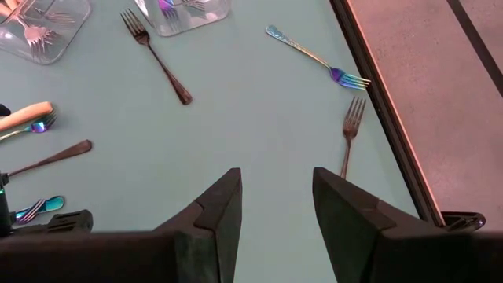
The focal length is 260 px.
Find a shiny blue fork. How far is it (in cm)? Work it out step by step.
Pixel: (346, 79)
Opposite edges: (266, 32), (365, 88)
Apparent span = sqrt((365 - 266)**2 + (88 - 32)**2) = 114 px
Actual span ~ 20.0 cm
Distance from the camera = focal length * actual span / apparent span = 260 * 20.0 / 114 = 45.6 cm
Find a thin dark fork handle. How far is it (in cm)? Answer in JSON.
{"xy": [184, 95], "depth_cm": 42.8}
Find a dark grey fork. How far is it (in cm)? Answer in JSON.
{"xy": [357, 107], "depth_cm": 42.7}
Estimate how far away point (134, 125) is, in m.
0.415
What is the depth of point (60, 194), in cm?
38.5
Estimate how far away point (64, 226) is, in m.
0.241
